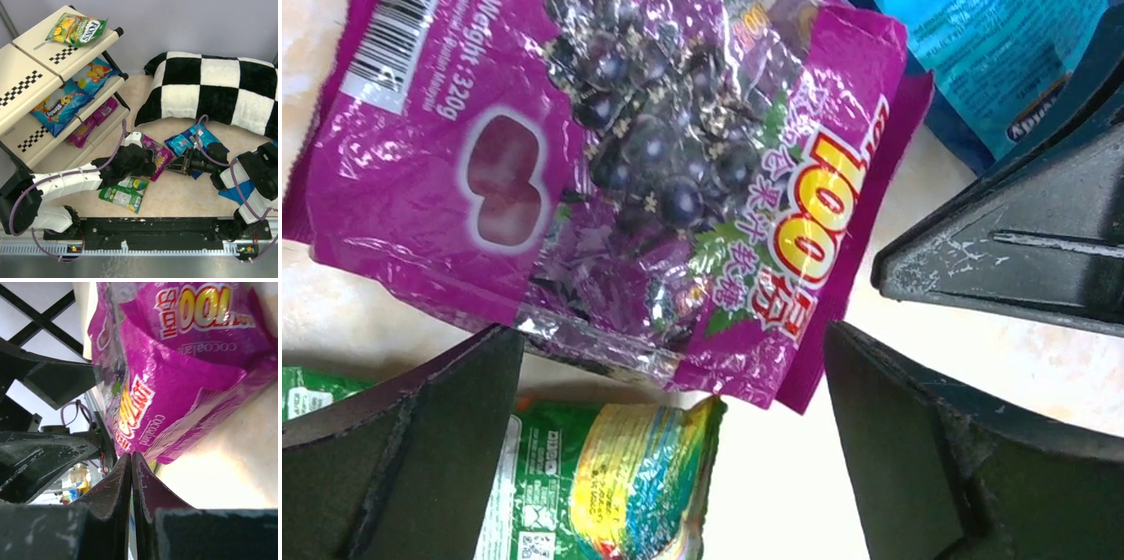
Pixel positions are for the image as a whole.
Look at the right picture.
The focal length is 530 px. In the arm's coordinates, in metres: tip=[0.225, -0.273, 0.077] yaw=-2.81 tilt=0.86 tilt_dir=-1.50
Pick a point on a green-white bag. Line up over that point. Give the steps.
Green-white bag: at (615, 482)
Going straight down, the gripper lands at: (668, 335)
Offset right in the picture ≈ -0.011 m
Offset up in the picture ≈ -0.056 m
Picture right, in the arm's axes = (cos(yaw), sin(yaw)) = (cos(-2.81), sin(-2.81)) = (-0.946, -0.326)
Picture up, in the arm's axes = (-sin(yaw), cos(yaw)) = (0.326, -0.946)
Move = offset right × picture right + offset up × picture up = -0.011 × (-0.946, -0.326) + (-0.056) × (0.326, -0.946) = (-0.008, 0.057) m
Goal = tip + move = (0.225, -0.273) + (-0.008, 0.057) = (0.217, -0.216) m
Length of the move = √((-0.008)² + 0.057²) = 0.058 m
Lined up before moving (within 0.02 m)? 0.058 ≥ 0.02, so no
